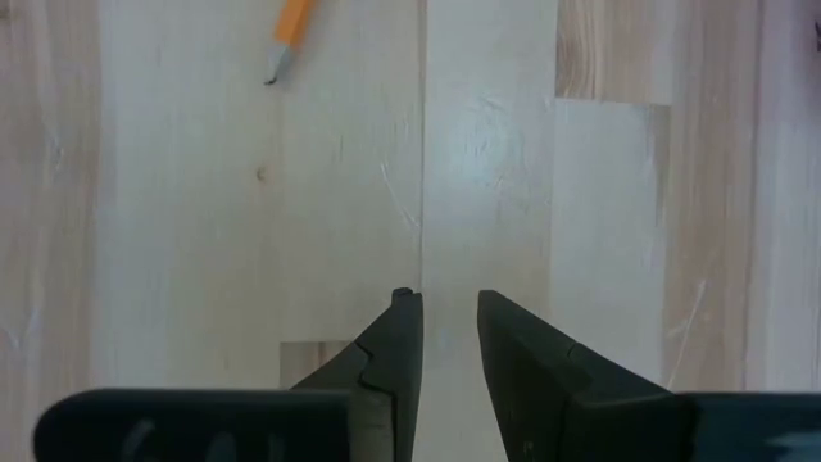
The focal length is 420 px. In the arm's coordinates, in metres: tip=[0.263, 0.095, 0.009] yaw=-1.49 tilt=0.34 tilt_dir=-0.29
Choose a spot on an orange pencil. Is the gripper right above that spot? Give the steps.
Orange pencil: pixel (291, 25)
Going straight down, the gripper lands at: (435, 288)
Offset right in the image ≈ -0.044 m
Offset up in the image ≈ 0.080 m
Image right, in the arm's axes = (cos(yaw), sin(yaw)) = (cos(-1.49), sin(-1.49)) = (0.081, -0.997)
Image up, in the arm's axes = (-sin(yaw), cos(yaw)) = (0.997, 0.081)
Move = offset right × image right + offset up × image up = -0.044 × (0.081, -0.997) + 0.080 × (0.997, 0.081) = (0.076, 0.050) m
Goal = tip + move = (0.263, 0.095) + (0.076, 0.050) = (0.339, 0.145) m
Length of the move = √(0.076² + 0.050²) = 0.091 m
Lined up (within 0.02 m)? 0.091 ≥ 0.02, so no
